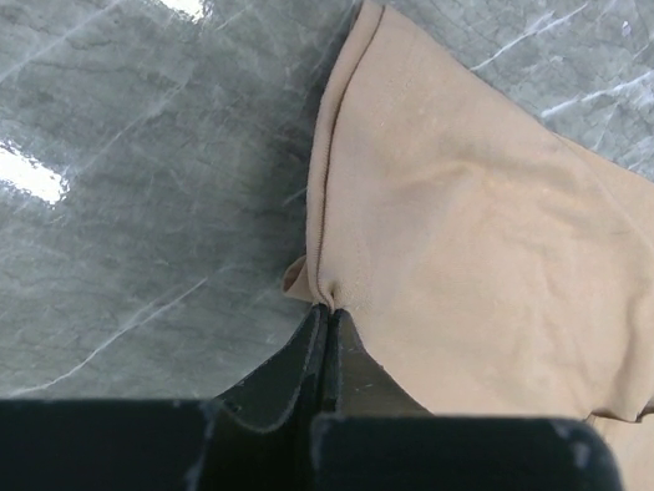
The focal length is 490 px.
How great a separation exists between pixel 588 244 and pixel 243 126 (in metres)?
0.23

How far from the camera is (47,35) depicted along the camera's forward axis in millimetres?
174

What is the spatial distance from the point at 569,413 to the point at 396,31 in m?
0.32

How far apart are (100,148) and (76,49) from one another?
1.39 inches

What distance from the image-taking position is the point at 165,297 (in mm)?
223

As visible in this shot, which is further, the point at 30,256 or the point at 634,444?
the point at 634,444

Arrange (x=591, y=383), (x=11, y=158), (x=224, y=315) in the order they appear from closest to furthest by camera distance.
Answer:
(x=11, y=158)
(x=224, y=315)
(x=591, y=383)

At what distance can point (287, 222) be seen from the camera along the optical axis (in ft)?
0.76

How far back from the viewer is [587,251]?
0.31 m

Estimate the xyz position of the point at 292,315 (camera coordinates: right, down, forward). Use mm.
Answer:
(-18, 36, 250)

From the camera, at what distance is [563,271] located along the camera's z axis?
30.5cm

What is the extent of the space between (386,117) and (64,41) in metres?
0.13

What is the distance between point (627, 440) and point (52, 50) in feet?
1.53

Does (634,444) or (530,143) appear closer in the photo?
(530,143)

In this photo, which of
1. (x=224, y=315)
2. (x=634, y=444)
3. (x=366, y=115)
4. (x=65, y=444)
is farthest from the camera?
(x=634, y=444)

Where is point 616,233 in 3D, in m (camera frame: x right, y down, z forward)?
(0.188, -0.008, 0.307)

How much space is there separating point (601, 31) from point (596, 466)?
0.29 meters

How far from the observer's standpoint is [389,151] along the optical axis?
8.97 inches

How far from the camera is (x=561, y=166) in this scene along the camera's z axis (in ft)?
0.86

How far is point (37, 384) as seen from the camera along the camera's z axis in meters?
0.22

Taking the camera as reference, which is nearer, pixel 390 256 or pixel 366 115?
pixel 366 115

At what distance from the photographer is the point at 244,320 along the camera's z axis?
0.24 metres

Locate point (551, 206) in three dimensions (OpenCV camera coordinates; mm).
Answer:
(131, -23, 277)
